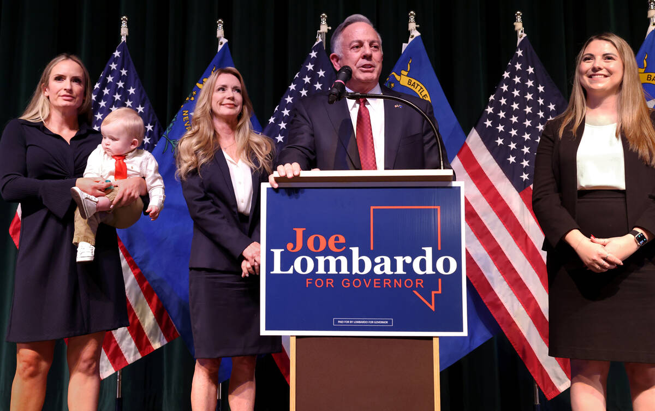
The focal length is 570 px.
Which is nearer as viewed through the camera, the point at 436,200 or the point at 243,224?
the point at 436,200

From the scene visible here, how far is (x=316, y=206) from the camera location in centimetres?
173

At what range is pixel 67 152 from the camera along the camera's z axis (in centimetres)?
252

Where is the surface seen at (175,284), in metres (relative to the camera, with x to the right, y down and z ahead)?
(-0.87, 0.45, 3.30)

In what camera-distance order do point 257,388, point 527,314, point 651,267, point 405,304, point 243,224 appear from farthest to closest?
point 257,388
point 527,314
point 243,224
point 651,267
point 405,304

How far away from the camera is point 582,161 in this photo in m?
2.21

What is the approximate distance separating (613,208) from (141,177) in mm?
1938

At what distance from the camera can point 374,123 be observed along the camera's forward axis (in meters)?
2.40

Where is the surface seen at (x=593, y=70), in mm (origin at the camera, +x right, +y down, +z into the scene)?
(1060, -540, 2293)

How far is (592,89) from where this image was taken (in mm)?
2291

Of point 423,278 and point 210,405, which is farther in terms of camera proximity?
point 210,405

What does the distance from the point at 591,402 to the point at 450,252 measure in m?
0.96

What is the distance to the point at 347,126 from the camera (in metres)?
2.35

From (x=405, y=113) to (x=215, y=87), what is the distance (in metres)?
0.91

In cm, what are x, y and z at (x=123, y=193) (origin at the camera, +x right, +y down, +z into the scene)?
(-85, -5, 238)

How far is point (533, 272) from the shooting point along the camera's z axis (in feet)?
10.3

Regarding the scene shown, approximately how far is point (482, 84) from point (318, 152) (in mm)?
1903

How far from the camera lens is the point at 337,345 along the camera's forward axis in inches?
66.3

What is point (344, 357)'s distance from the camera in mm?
1676

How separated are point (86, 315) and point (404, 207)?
147 centimetres

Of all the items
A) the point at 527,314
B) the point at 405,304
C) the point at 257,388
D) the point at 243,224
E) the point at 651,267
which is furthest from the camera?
the point at 257,388

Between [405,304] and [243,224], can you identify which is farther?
[243,224]

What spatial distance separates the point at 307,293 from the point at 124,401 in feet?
8.16
